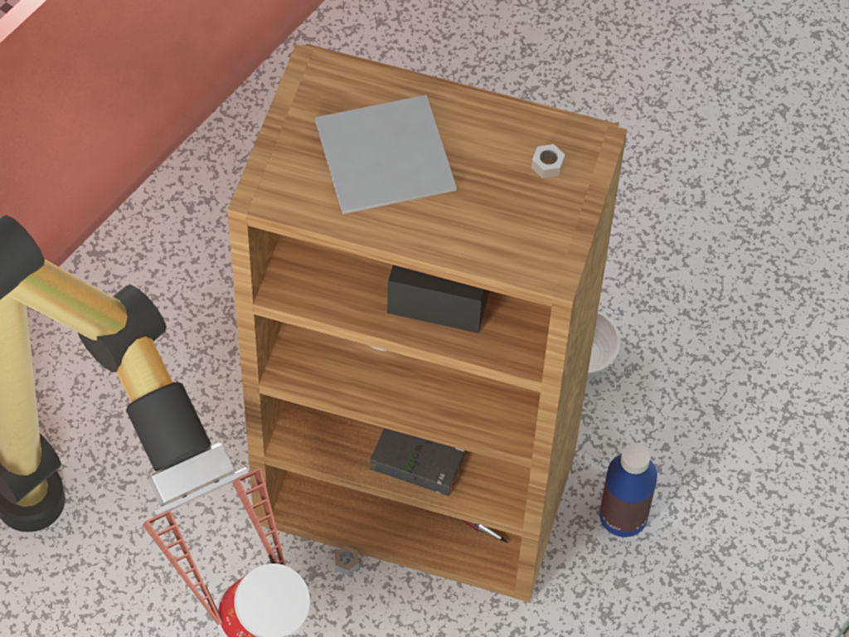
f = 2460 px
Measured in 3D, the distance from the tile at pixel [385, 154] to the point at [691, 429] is 0.73 m.
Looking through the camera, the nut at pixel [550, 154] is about 2.19 m away.
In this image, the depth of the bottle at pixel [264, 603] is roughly 2.23 m.
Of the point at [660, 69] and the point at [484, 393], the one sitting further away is the point at [660, 69].
